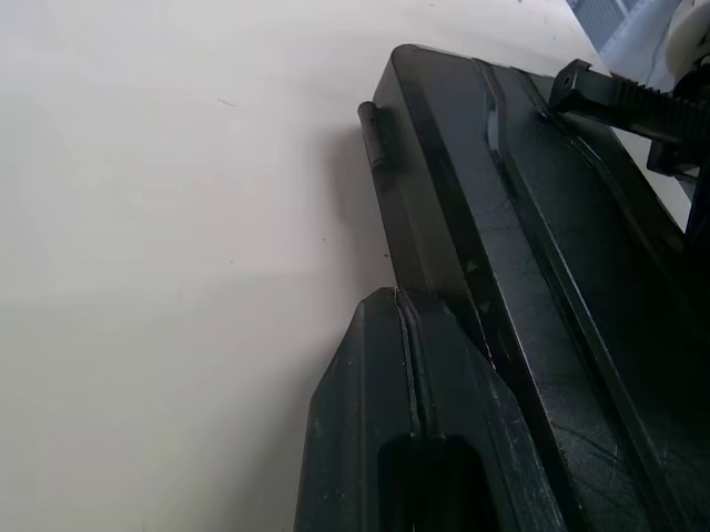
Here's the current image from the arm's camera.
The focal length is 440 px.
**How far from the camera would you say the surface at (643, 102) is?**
The camera sees the surface at (643, 102) at a depth of 5 inches.

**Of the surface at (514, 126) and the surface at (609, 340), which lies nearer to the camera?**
Comparing the surface at (514, 126) with the surface at (609, 340), the nearer to the camera is the surface at (609, 340).

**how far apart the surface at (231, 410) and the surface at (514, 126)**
A string stretched from the surface at (231, 410) to the surface at (514, 126) would measure 4 inches.

